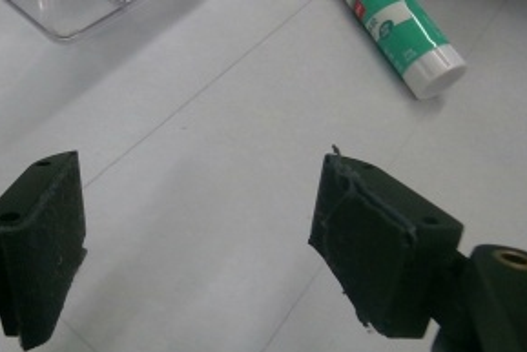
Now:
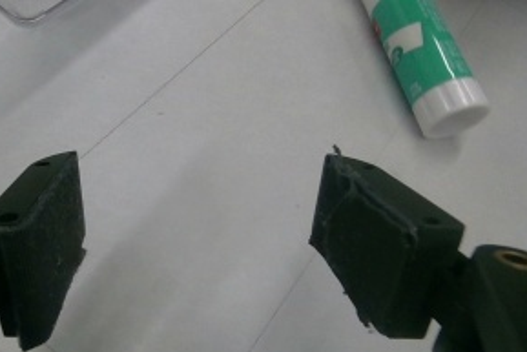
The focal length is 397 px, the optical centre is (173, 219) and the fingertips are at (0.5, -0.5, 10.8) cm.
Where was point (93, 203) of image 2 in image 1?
[122, 209]
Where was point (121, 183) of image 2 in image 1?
[146, 189]
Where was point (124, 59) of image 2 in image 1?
[152, 76]
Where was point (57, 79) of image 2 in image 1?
[90, 92]
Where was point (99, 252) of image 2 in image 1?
[124, 253]
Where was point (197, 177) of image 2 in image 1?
[215, 186]
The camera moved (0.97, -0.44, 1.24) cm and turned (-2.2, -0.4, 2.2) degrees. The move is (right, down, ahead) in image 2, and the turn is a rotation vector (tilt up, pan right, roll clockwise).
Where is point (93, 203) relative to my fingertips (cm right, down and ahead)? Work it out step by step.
Match in image 1: (122, 209)
Lens distortion: small
Corrected for the turn = (122, 209) rotated by (2.2, 0.4, -2.2) degrees = (124, 196)
Disparity in x = 124 - 93 = 31 px
Pixels from centre = 124 - 173 = -49 px
Depth = (focal length * move right - pixels from centre * move ahead) / disparity = (397 * 0.97 - (-49) * 1.24) / 31 = (385.09 - (-60.76)) / 31 = 445.85 / 31 = 14.4 cm
Right of the camera = (x - centre x) * depth / focal length = (93 - 173) * 14.4 / 397 = -2.9 cm
Down from the camera = (y - centre y) * depth / focal length = (203 - 219) * 14.4 / 397 = -0.6 cm
Offset = (right, down, depth) - fingertips = (-2.9, -0.6, 14.4) - (0.5, -0.5, 10.8) = (-3.4, -0.1, 3.6) cm
Is that point where the fingertips would close? no
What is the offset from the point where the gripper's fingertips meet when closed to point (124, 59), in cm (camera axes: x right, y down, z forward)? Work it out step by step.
Match in image 1: (152, 76)
Lens distortion: small
Corrected for the turn = (152, 76) rotated by (2.2, 0.4, -2.2) degrees = (149, 59)
Disparity in x = 149 - 124 = 25 px
Pixels from centre = 149 - 173 = -24 px
Depth = (focal length * move right - pixels from centre * move ahead) / disparity = (397 * 0.97 - (-24) * 1.24) / 25 = (385.09 - (-29.76)) / 25 = 414.85 / 25 = 16.6 cm
Right of the camera = (x - centre x) * depth / focal length = (124 - 173) * 16.6 / 397 = -2.0 cm
Down from the camera = (y - centre y) * depth / focal length = (59 - 219) * 16.6 / 397 = -6.7 cm
Offset = (right, down, depth) - fingertips = (-2.0, -6.7, 16.6) - (0.5, -0.5, 10.8) = (-2.5, -6.2, 5.8) cm
Is that point where the fingertips would close? no
